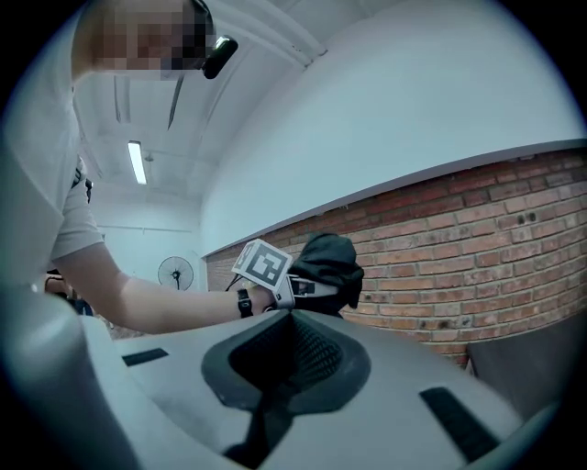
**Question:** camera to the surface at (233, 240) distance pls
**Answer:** Estimated at 1341 millimeters.

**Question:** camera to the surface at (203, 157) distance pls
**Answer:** Estimated at 1894 millimeters.

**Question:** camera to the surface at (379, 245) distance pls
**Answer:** Estimated at 556 millimeters.

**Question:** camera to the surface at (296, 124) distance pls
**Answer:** Estimated at 788 millimeters.

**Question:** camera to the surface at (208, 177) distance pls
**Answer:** Estimated at 2365 millimeters.

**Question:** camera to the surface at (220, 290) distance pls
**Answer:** Estimated at 1991 millimeters.

